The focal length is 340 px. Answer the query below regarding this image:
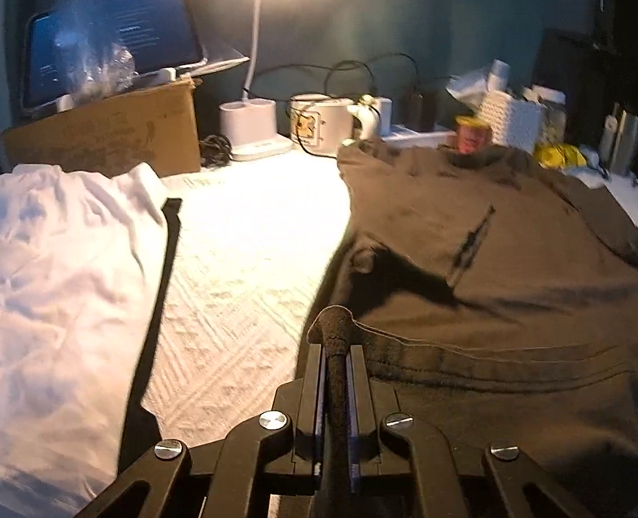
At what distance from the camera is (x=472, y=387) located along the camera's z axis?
0.168 metres

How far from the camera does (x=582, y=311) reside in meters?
0.212

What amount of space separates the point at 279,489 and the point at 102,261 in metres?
0.244

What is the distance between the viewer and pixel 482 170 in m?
0.417

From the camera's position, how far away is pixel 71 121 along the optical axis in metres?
0.289

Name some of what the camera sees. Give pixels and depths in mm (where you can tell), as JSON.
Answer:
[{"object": "crumpled white garment", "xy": [38, 281]}, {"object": "cardboard box", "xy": [120, 133], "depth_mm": 334}]

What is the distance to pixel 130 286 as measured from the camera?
21.9 cm

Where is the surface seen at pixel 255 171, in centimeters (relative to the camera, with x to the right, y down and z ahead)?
(-8.4, -11.5, 42.7)

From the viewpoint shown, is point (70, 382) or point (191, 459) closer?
point (191, 459)

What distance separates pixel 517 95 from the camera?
1.596ft

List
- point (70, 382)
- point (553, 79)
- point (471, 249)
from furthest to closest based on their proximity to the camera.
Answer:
point (553, 79)
point (471, 249)
point (70, 382)

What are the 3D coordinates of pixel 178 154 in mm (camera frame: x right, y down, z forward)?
(-181, -135, 393)

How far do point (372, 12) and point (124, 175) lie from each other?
0.414 meters

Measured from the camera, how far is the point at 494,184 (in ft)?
1.333

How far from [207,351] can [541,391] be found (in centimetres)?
21.1

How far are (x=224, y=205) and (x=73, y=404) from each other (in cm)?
25.8

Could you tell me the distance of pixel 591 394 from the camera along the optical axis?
0.495ft

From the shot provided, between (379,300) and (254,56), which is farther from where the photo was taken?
(254,56)
